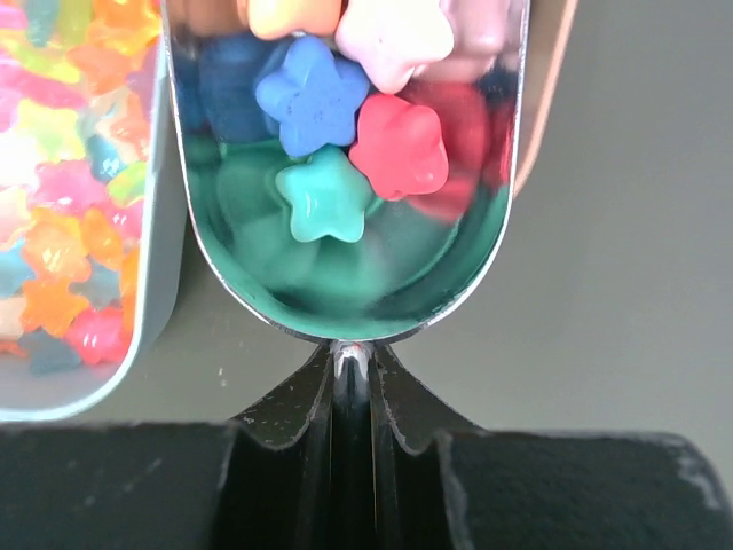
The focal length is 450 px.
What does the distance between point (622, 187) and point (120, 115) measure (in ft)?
0.60

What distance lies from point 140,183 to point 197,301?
0.164ft

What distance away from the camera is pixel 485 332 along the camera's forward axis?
0.617 ft

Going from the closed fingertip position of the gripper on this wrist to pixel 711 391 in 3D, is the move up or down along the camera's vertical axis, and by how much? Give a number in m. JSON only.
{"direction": "down", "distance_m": 0.032}

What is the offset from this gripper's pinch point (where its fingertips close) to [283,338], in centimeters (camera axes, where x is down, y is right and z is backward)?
(0.4, -3.0, -3.2)

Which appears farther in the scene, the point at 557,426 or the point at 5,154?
the point at 557,426

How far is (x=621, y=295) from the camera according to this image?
7.47 inches

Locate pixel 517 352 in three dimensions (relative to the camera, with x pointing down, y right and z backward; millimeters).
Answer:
(31, 65, -192)

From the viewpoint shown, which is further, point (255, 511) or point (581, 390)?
point (581, 390)

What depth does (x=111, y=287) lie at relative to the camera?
0.16 m

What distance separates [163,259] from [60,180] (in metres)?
0.05

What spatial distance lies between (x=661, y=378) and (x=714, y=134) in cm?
10.6

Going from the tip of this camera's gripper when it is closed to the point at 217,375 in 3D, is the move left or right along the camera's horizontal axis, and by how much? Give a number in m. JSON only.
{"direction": "left", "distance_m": 0.057}

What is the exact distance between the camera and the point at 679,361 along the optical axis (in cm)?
20.1

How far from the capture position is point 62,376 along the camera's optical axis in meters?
0.15

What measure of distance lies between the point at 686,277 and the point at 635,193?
0.05m

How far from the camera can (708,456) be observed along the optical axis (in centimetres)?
21.6

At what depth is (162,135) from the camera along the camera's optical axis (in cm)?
11.9

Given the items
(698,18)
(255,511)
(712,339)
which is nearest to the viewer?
(255,511)

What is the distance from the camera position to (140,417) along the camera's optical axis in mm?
184

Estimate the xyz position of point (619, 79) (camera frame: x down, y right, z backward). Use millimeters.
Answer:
(-75, 95, -167)

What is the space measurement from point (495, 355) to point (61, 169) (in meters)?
0.18

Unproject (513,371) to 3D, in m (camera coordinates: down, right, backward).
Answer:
(0.040, 0.064, -0.194)

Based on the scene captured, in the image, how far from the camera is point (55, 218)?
0.15m

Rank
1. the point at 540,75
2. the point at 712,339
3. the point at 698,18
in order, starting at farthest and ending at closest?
the point at 712,339
the point at 698,18
the point at 540,75

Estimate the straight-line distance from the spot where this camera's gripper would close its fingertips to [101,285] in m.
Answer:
0.09

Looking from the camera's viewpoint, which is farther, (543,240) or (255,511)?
(543,240)
